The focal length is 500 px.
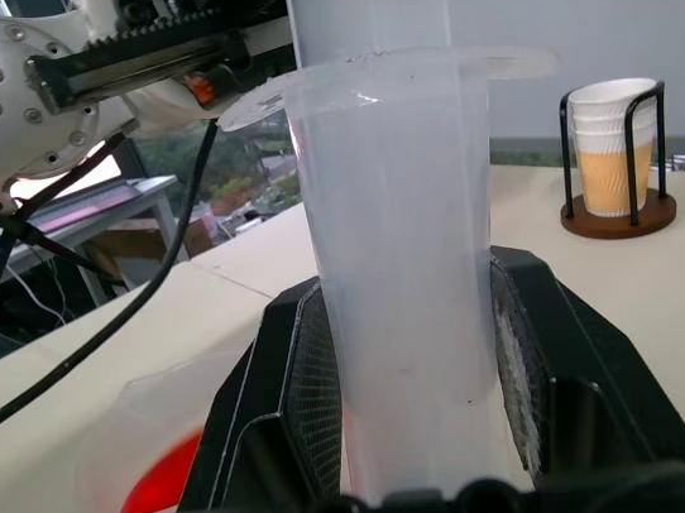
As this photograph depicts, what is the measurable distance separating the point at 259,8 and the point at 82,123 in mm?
105

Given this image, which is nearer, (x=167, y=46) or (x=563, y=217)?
(x=167, y=46)

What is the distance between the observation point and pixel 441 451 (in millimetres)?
94

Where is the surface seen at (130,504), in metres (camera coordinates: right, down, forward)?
(-0.108, 0.127, 0.254)

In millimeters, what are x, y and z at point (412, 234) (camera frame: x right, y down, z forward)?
(12, -4, 85)

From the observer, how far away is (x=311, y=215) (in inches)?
3.54

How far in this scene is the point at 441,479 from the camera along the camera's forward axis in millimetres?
93

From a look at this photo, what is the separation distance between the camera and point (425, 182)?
0.08 metres

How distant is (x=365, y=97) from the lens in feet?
0.27

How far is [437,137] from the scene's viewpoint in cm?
8.3

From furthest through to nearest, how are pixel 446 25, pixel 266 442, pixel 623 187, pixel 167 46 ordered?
pixel 623 187 > pixel 167 46 > pixel 446 25 > pixel 266 442

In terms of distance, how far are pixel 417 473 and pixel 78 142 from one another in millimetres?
187

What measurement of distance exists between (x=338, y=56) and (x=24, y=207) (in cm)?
19.3

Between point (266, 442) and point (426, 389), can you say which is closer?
point (266, 442)

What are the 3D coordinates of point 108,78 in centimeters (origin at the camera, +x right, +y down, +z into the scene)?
(-5.7, -4.3, 12.3)

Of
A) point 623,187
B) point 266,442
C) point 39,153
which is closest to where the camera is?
point 266,442

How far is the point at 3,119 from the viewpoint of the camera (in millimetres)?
185

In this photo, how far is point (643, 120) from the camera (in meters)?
0.43

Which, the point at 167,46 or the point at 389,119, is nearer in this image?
the point at 389,119

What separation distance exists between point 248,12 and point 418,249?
0.09 m

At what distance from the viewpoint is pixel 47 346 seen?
507 mm

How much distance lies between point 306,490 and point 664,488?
0.139ft

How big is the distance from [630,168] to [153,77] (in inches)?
17.13
